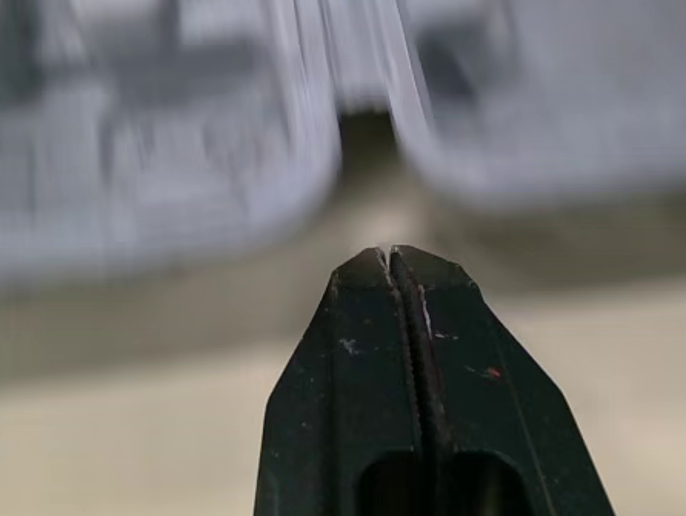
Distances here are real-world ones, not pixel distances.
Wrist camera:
Input: How distant is point column 299, row 3 from point column 577, row 265?
Output: ~64 mm.
Input: How long would a straight line from point column 123, row 444 to point column 340, row 316 be?
Output: ~48 mm.
Input: Is point column 305, row 373 nearer to the camera than point column 577, row 265, or the other way round?
Output: Point column 305, row 373.
Input: camera to point column 148, row 116 distance pls
Output: ~106 mm.
Input: I'd like the distance from the camera to point column 340, row 316.
Output: ~74 mm.
Input: I need to know if point column 299, row 3 is closer than 200 mm to the camera. (Y/N)
Output: Y.
Input: What depth does the camera see point column 294, row 370 at?
Output: ~68 mm.
Input: Distance of point column 148, row 116 relative to point column 294, row 370?
Output: ~61 mm.
